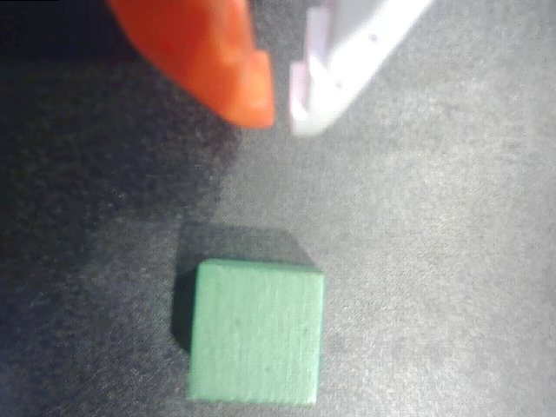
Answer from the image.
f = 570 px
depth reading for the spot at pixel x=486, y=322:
0.12 m.
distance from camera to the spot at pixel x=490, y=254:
0.12 m.
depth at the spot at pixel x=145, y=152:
0.11 m.
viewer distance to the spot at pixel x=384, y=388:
0.12 m.
